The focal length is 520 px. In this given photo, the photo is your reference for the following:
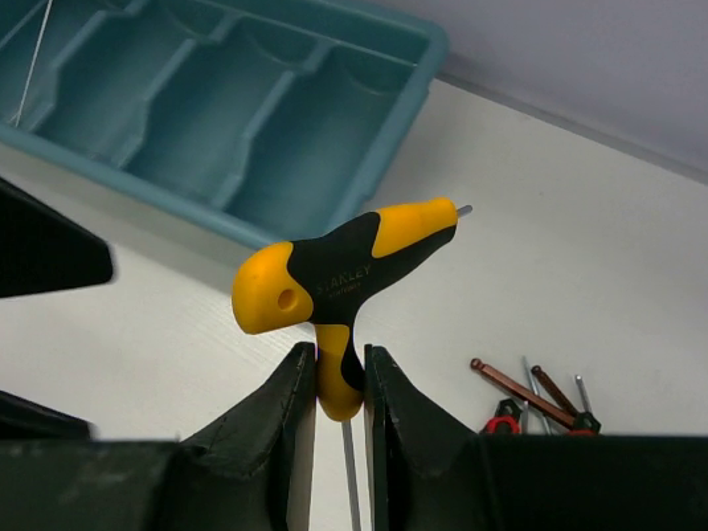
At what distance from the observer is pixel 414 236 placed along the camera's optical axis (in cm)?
14.3

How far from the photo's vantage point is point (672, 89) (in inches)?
19.97

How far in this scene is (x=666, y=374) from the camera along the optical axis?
46.1cm

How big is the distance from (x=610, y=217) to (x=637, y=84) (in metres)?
0.132

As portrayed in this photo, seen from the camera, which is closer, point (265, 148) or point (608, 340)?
point (608, 340)

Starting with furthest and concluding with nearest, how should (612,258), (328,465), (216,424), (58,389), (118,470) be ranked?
(612,258) → (58,389) → (328,465) → (216,424) → (118,470)

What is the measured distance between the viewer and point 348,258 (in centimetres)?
12.8

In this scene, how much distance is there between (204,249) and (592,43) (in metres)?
0.432

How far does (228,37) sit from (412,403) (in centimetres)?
59.7

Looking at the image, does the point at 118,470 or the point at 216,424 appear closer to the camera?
the point at 118,470

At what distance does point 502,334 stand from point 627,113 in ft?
0.908

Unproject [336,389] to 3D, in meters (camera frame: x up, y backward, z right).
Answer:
(-0.033, -0.136, -0.005)

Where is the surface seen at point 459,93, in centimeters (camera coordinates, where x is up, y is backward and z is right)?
(19.9, -61.2, 12.2)

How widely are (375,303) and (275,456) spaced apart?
430 mm

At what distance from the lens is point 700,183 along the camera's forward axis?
54.8 centimetres

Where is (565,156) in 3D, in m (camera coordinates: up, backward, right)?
(0.116, -0.567, 0.227)

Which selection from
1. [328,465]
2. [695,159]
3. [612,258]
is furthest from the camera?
[695,159]

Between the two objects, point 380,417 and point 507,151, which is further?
point 507,151

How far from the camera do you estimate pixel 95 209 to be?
0.558 metres

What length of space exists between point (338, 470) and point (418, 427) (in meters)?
0.379

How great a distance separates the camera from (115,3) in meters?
0.659

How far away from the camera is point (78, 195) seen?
56.6 cm

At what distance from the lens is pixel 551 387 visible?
45.2 centimetres
